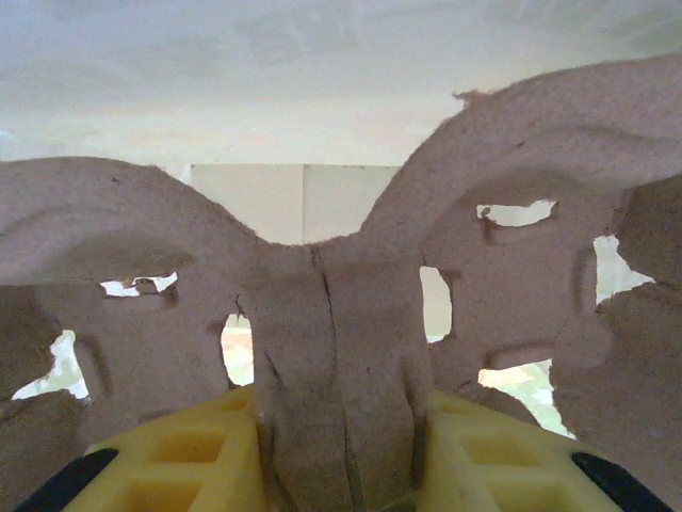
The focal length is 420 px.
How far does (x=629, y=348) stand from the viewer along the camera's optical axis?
11.2cm

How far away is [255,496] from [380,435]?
0.023 m

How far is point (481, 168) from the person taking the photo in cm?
6.3

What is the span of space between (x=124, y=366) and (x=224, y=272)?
0.165 ft

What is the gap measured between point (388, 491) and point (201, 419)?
3.5 cm

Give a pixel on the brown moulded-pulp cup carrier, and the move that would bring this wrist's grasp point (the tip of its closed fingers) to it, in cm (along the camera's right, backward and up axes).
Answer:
(320, 309), offset (-0.4, 2.7, 2.5)

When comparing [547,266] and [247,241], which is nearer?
[247,241]

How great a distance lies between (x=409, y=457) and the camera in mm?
71

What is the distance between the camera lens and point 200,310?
3.78 inches

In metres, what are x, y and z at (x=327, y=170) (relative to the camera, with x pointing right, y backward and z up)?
(-0.007, -0.260, 0.053)

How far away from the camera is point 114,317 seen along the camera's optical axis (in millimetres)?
96

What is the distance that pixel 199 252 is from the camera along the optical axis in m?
0.066

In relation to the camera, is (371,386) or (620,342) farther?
(620,342)

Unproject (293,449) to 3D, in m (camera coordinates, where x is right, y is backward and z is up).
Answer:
(-0.007, -0.068, -0.032)

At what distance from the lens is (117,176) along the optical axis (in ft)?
0.197

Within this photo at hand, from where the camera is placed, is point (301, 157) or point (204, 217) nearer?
point (204, 217)

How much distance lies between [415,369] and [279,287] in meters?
0.026

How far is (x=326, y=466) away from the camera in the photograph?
68mm
